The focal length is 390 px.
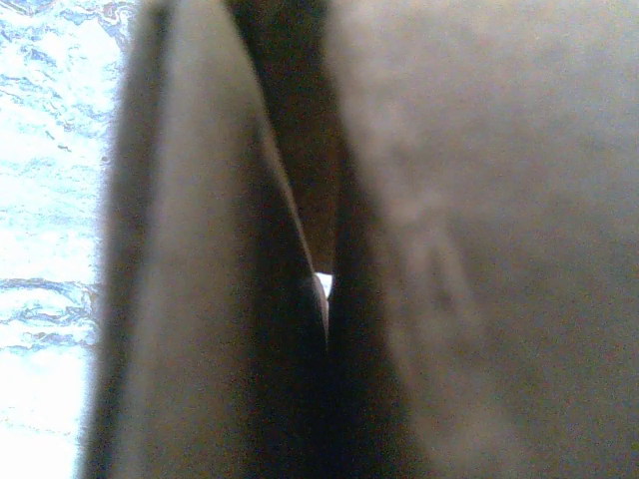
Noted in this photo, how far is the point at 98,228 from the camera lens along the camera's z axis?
35.8cm

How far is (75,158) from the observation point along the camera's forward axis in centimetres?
35.2

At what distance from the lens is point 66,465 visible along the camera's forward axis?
1.123 feet

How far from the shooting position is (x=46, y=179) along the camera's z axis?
342mm

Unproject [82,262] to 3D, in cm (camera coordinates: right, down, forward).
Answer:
(-21.9, 2.1, 35.1)

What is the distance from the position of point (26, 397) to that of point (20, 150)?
0.213 meters

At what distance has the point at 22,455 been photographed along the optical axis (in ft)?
1.083

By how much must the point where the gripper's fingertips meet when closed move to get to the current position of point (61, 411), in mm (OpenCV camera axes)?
(-233, 116, 249)

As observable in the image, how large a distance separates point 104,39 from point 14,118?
10.7 centimetres

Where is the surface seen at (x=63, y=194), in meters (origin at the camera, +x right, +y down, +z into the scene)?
(-0.234, -0.041, 0.347)

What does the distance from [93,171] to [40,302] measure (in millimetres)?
125

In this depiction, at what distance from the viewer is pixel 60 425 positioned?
13.43 inches

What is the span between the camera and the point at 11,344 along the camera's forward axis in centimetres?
32.9

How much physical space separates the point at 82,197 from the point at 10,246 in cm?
7.0

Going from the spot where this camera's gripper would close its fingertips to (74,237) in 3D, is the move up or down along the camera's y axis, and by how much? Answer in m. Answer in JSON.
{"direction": "up", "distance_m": 0.038}

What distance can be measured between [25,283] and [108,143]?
143 millimetres

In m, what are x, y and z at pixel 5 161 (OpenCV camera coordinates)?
(-0.273, -0.068, 0.331)

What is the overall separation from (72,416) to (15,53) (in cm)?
32.2

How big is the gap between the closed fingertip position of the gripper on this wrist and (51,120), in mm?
379

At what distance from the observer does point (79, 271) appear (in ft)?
1.149

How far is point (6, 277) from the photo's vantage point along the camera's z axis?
1.080 feet
